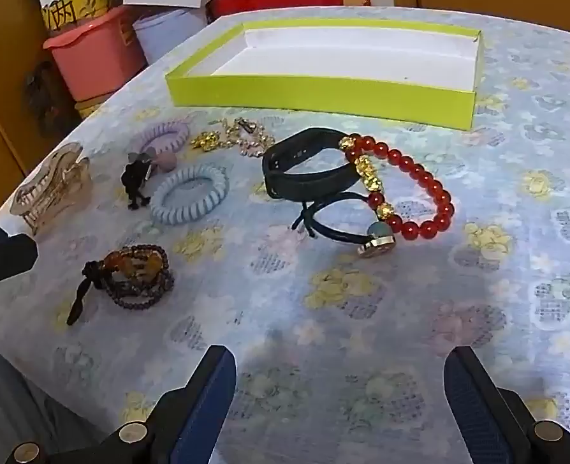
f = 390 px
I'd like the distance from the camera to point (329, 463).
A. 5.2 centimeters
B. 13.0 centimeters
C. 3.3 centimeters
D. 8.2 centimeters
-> B. 13.0 centimeters
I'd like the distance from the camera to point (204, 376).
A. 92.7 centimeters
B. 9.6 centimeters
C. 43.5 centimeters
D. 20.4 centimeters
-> B. 9.6 centimeters
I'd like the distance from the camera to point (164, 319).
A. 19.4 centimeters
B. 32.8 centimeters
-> A. 19.4 centimeters
